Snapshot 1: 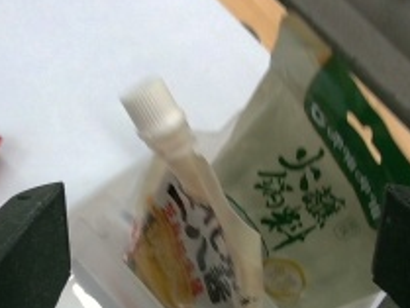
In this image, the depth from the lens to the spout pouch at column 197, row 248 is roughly 190 millimeters.
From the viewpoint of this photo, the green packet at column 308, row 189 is 232 millimeters away.
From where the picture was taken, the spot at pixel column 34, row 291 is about 77 millimeters away.
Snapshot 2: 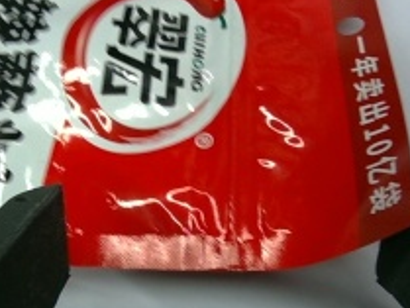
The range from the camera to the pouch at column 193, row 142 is 126 millimeters.
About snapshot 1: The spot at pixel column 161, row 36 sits 385 millimeters from the camera.
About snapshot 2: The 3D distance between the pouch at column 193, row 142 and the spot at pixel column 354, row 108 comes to 46 millimeters.
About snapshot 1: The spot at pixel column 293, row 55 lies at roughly 205 millimeters from the camera.
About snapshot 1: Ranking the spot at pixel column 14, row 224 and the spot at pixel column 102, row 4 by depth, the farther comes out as the spot at pixel column 102, row 4.
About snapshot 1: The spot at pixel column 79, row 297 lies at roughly 259 millimeters from the camera.
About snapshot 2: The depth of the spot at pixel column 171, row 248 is 112 millimeters.
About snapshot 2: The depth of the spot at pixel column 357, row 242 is 99 millimeters.
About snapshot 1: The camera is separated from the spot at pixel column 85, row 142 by 311 millimeters.
